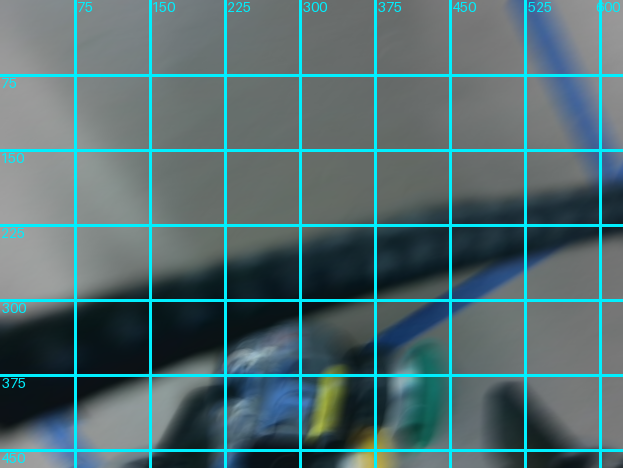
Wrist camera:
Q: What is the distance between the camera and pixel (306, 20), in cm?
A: 16.2 centimeters.
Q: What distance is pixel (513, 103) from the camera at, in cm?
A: 17.3 centimeters.
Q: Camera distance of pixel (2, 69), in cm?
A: 15.6 centimeters.
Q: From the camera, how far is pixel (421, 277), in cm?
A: 18.2 centimeters.
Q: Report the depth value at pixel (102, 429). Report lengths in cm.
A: 18.1 centimeters.
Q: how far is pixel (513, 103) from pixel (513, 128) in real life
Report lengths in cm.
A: 1.0 centimeters.
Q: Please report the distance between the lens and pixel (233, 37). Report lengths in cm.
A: 16.1 centimeters.
